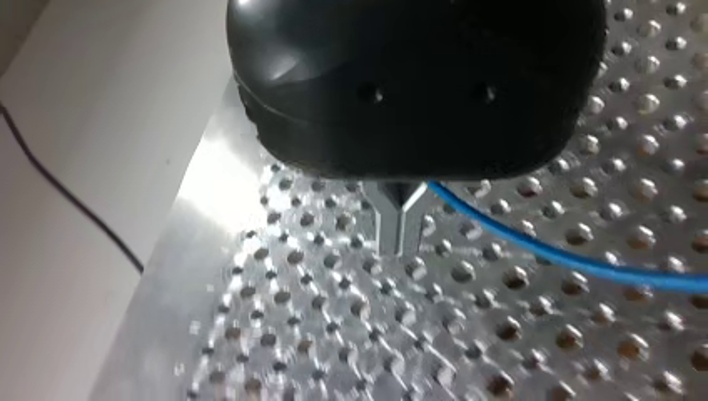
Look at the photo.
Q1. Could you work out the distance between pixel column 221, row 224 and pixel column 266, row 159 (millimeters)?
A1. 42 millimeters

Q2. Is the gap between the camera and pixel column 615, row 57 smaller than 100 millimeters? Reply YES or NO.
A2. NO

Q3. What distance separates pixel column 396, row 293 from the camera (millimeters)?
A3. 211 millimeters

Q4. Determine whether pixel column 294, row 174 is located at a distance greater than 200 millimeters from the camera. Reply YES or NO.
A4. YES

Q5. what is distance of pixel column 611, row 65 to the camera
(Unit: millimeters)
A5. 217 millimeters

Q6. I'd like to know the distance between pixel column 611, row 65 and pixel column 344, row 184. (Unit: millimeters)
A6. 128 millimeters

